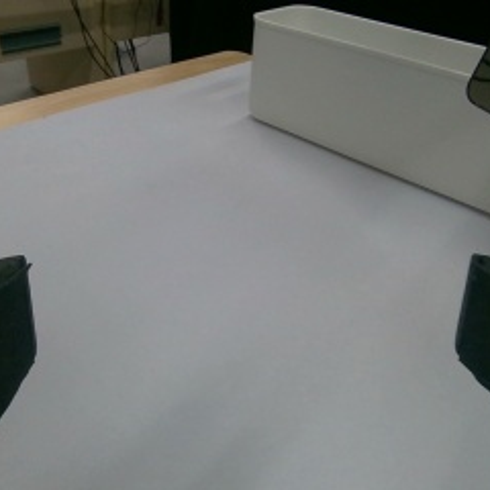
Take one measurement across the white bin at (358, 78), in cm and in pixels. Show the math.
Real span ≈ 12.8 cm
Opposite edges: (382, 170), (435, 37)
Apparent span = √((435 - 382)² + (170 - 37)²) = 143 px
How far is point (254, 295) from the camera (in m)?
0.258
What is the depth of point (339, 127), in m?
0.384
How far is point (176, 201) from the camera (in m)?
0.328
